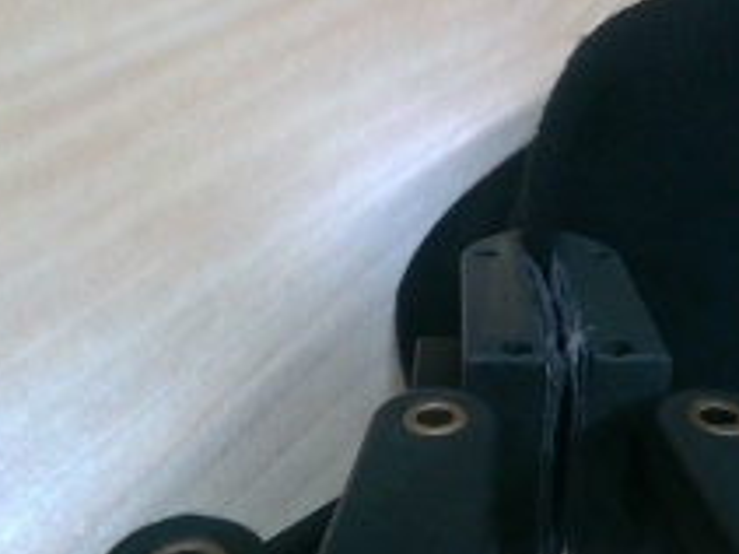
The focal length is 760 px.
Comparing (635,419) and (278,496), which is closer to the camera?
(635,419)

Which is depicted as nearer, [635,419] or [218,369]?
[635,419]

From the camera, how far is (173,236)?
0.177 metres

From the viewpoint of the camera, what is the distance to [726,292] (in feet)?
0.535

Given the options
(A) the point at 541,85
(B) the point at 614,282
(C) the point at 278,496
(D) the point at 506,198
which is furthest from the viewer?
(A) the point at 541,85

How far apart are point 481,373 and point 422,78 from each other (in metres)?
0.137

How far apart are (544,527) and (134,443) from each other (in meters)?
0.098

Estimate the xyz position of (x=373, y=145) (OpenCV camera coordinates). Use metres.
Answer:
(0.001, -0.033, 0.191)

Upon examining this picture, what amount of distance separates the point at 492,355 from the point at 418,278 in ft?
0.299

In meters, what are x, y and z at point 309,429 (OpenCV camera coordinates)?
(-0.012, 0.031, 0.157)

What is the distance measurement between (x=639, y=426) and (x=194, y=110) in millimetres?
148

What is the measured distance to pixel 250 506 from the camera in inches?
5.90

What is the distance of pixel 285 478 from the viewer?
152 millimetres

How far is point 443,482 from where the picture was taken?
6.5 cm

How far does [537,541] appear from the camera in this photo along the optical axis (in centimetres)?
8.1

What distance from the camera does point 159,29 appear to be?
0.674ft

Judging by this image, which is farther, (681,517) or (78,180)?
(78,180)

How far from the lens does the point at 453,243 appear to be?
0.173 metres

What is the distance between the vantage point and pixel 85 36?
203 millimetres

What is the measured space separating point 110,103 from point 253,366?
78mm

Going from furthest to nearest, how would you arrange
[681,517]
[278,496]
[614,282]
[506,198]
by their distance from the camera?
[506,198] > [278,496] > [614,282] > [681,517]

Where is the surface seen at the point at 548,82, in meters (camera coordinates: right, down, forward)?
(0.049, -0.053, 0.202)

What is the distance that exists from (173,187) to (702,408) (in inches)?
5.47
